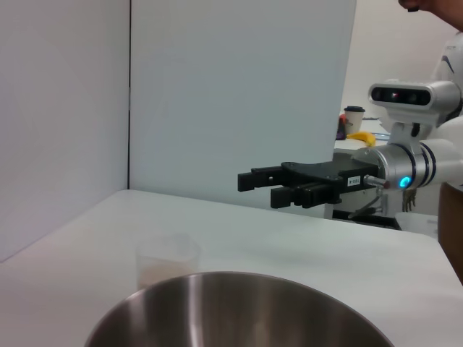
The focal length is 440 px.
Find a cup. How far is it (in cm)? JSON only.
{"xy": [168, 261], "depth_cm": 45.9}
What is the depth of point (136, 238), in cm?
68.4
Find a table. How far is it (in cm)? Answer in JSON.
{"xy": [347, 268], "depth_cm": 63.3}
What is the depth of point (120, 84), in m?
0.834
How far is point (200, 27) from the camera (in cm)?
81.1
